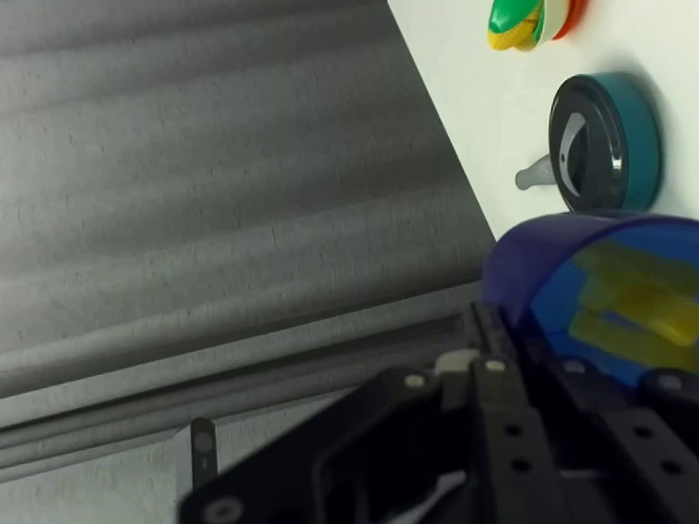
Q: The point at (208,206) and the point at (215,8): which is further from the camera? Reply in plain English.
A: The point at (215,8) is more distant.
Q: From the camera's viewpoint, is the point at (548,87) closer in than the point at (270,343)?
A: Yes
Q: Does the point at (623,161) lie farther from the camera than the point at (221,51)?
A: No
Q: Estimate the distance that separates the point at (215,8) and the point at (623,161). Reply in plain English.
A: Somewhere around 1.62 m.
